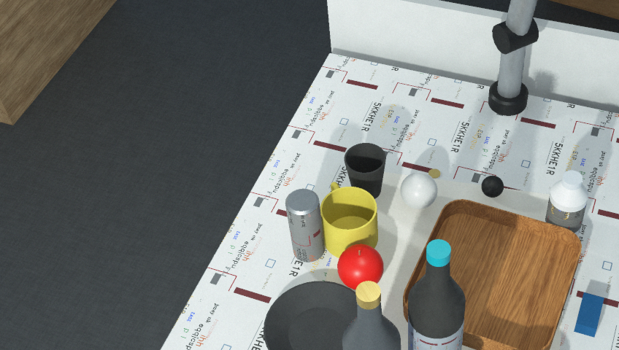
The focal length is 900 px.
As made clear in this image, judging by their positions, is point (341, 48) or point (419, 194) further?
point (341, 48)

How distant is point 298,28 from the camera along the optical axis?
2.903m

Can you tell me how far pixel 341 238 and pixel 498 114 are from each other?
43.2 cm

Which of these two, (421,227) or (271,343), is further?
(421,227)

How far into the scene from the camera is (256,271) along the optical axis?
4.847ft

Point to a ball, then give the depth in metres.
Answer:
(418, 190), 1.488 metres

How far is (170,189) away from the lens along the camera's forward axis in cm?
250.0

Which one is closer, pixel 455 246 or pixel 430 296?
pixel 430 296

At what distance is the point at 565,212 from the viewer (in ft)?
4.635

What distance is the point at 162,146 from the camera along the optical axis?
260.9 cm

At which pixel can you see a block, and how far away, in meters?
[589, 314], 1.346 meters

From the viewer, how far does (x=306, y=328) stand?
54.87 inches

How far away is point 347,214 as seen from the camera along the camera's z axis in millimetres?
1527

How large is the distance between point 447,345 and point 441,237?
0.301m

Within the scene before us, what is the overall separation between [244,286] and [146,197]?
109.0 cm

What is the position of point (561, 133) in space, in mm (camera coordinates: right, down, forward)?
(455, -76, 1619)

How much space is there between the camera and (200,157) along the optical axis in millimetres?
2568

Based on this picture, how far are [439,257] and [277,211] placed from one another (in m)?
0.507

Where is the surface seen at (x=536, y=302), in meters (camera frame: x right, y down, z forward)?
(0.351, 0.198, 1.390)
